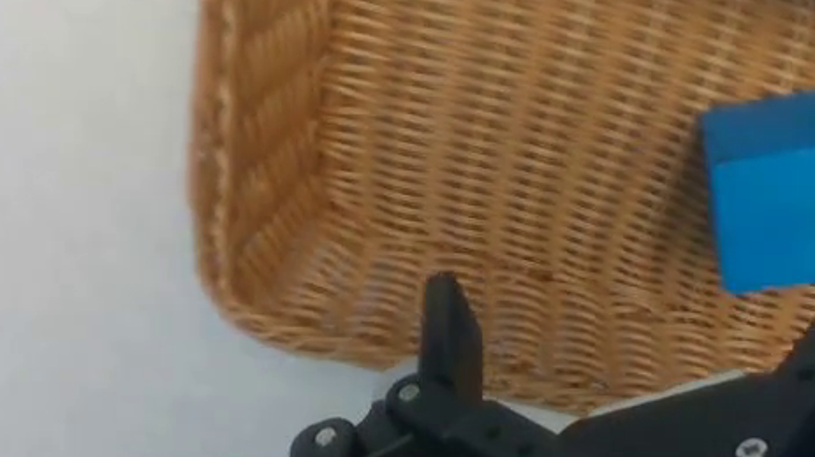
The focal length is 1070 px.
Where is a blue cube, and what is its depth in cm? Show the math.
Position in the image: (784, 210)
Opposite edges: (780, 96), (807, 284)
Span in pixels = sqrt((807 - 780)^2 + (284 - 96)^2) = 190 px
Actual span: about 6.8 cm
Depth = focal length * actual span / span in pixels = 1070 * 6.8 / 190 = 38.3 cm
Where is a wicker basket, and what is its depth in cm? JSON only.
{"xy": [458, 137], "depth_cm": 40.0}
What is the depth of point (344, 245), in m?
0.426
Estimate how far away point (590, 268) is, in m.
0.431
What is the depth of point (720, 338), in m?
0.441
